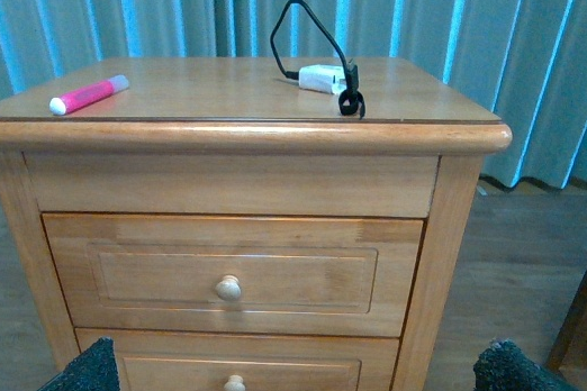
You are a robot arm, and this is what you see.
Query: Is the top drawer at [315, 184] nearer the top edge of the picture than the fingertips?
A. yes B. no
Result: A. yes
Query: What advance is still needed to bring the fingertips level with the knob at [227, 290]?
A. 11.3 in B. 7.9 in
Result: A. 11.3 in
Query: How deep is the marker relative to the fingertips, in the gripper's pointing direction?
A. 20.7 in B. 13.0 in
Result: B. 13.0 in
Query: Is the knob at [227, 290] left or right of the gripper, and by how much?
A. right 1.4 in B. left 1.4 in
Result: B. left 1.4 in
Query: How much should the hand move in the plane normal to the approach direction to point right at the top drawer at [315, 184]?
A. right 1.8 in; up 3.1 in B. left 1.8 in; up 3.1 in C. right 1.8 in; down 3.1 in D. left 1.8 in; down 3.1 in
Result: C. right 1.8 in; down 3.1 in
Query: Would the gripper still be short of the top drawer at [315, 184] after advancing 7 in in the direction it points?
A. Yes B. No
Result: A. Yes
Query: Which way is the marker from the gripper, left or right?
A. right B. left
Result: B. left
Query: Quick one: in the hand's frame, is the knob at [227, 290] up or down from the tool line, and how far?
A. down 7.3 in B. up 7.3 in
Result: A. down 7.3 in
